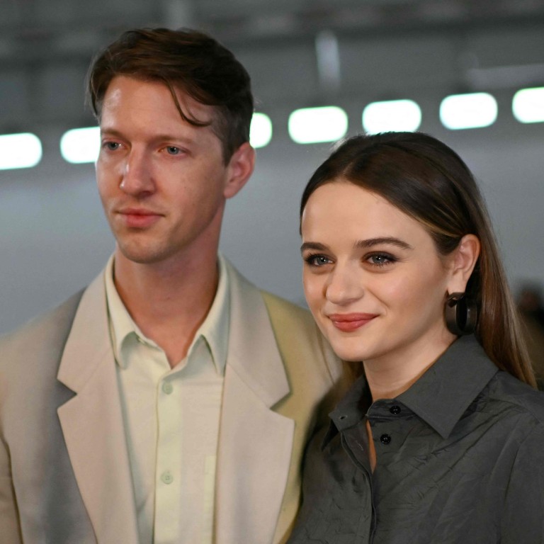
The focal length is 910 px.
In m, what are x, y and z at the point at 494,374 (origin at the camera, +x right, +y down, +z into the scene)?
(0.41, 0.19, 1.69)

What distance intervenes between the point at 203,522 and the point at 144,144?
2.65 ft

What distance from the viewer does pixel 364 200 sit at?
66.3 inches

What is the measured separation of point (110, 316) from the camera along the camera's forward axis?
80.4 inches

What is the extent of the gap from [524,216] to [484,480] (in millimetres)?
6467

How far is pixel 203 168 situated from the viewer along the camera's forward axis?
203cm

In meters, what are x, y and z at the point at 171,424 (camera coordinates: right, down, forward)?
(-0.21, 0.32, 1.92)

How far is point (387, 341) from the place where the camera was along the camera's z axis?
168cm

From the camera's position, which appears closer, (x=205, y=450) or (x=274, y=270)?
(x=205, y=450)

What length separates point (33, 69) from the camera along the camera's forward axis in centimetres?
620

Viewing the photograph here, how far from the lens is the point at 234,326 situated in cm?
205

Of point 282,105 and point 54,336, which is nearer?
point 54,336

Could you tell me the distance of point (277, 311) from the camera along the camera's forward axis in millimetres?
2146

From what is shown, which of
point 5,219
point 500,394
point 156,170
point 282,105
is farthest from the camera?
point 5,219

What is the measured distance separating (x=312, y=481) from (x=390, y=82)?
15.6 ft

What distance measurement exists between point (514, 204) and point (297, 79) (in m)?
2.58

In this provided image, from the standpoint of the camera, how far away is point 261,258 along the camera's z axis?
7.86 m

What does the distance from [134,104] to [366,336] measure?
28.8 inches

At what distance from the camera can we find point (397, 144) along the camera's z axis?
1.77 m

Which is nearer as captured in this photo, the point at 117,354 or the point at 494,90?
the point at 117,354

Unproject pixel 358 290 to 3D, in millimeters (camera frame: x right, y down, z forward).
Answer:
(158, 33, 1669)

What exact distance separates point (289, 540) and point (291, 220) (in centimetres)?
614

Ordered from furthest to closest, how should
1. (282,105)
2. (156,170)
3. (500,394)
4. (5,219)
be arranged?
(5,219), (282,105), (156,170), (500,394)
